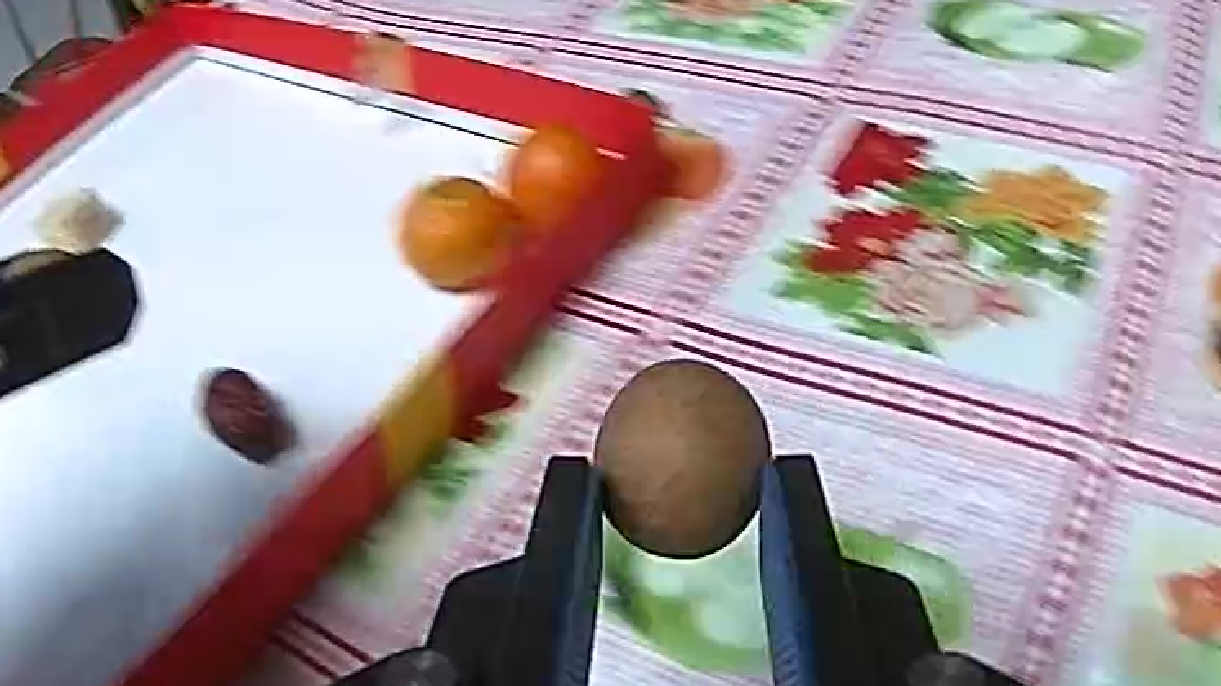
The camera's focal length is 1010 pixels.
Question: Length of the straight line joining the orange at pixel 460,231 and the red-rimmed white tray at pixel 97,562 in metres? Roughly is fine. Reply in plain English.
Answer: I get 0.13 metres.

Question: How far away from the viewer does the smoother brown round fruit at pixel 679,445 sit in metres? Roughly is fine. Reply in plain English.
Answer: The depth is 0.12 metres.

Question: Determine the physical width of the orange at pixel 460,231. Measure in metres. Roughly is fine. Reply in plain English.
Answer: Probably around 0.03 metres.

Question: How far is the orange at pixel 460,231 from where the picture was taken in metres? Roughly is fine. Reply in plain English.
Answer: 0.26 metres, roughly.

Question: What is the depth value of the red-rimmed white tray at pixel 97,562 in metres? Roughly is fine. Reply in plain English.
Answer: It's 0.21 metres away.

